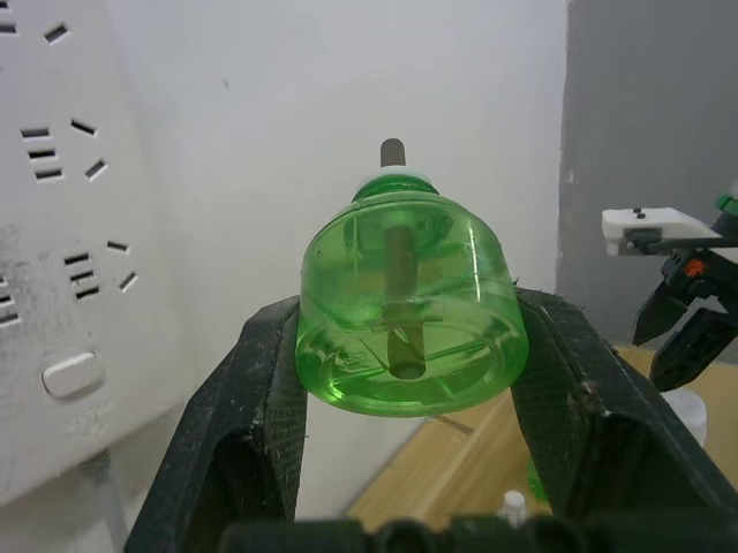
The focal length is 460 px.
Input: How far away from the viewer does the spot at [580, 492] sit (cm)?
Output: Its depth is about 6.7cm.
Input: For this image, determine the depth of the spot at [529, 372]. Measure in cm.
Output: Estimated at 8.2cm.
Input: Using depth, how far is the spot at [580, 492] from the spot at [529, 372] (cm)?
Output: Roughly 2.1cm in a straight line.
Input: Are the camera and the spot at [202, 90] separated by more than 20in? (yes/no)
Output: no
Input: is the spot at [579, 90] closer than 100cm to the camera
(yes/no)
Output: yes
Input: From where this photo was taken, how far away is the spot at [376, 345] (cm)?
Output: Looks like 8.0cm.
